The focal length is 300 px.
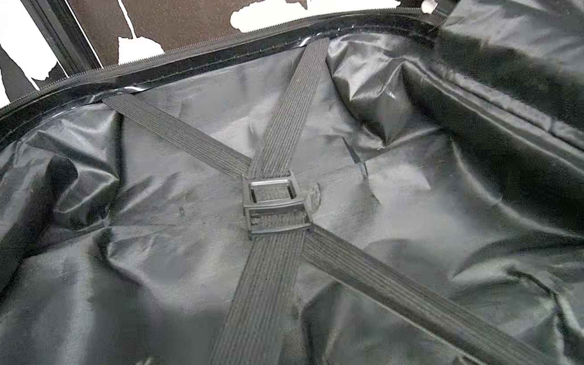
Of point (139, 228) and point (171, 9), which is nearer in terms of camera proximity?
point (139, 228)

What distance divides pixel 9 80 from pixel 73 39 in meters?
0.10

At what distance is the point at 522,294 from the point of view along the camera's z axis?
152 millimetres

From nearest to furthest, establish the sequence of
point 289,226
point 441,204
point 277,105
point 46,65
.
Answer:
point 289,226
point 441,204
point 277,105
point 46,65

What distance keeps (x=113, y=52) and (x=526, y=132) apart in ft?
1.52

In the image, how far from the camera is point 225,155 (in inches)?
7.72

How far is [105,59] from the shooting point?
0.42 m

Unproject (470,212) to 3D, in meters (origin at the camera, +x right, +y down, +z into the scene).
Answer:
(0.113, 0.018, 0.184)

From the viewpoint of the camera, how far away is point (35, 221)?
165mm

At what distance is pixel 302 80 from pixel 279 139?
0.258 ft

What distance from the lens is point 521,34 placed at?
0.18 meters

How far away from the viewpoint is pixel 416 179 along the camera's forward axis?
20.2 cm

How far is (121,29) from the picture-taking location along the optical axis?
1.303 feet

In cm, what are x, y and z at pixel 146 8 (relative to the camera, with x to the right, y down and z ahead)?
(-17.5, -19.6, 38.2)

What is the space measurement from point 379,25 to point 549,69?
6.77 inches

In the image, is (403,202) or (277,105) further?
(277,105)

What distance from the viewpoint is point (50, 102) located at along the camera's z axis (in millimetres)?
241

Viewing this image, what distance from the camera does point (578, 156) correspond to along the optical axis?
0.15m

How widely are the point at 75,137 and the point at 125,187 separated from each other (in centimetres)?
5.3

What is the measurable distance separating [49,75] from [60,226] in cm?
30.1

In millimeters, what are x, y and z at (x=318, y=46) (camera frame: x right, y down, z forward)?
(27, -123, 300)

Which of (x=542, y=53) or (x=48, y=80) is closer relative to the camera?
(x=542, y=53)

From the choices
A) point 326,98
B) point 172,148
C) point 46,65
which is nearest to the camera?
point 172,148
